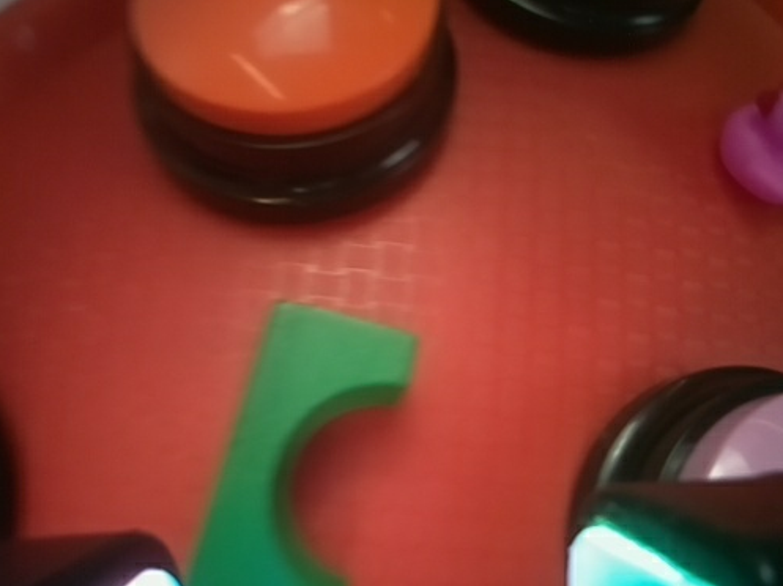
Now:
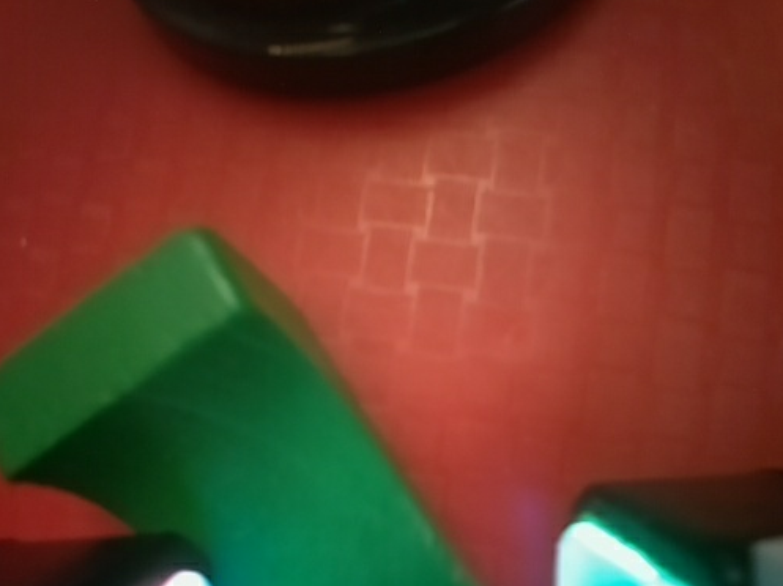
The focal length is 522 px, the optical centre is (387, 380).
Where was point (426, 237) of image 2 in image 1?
[345, 293]
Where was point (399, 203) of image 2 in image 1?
[328, 274]
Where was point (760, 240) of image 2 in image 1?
[529, 293]
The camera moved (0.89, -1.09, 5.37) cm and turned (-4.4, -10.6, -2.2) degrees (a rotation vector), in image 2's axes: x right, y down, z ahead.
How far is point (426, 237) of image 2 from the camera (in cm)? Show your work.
Match in image 1: (345, 293)
Lens distortion: small
Corrected for the turn = (345, 293) rotated by (4.4, 10.6, 2.2) degrees = (446, 251)
Disparity in x = 446 − 426 = 20 px
Pixels from centre = 446 − 387 = 59 px
Depth = (focal length × move right − pixels from centre × move ahead) ÷ disparity = (522 × 0.89 − 59 × 5.37) ÷ 20 = (464.58 − 316.83) ÷ 20 = 147.75 ÷ 20 = 7.4 cm
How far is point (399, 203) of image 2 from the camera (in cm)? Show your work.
Match in image 1: (328, 274)
Lens distortion: small
Corrected for the turn = (328, 274) rotated by (4.4, 10.6, 2.2) degrees = (430, 231)
Disparity in x = 430 − 399 = 31 px
Pixels from centre = 430 − 387 = 43 px
Depth = (focal length × move right − pixels from centre × move ahead) ÷ disparity = (522 × 0.89 − 43 × 5.37) ÷ 31 = (464.58 − 230.91) ÷ 31 = 233.67 ÷ 31 = 7.5 cm
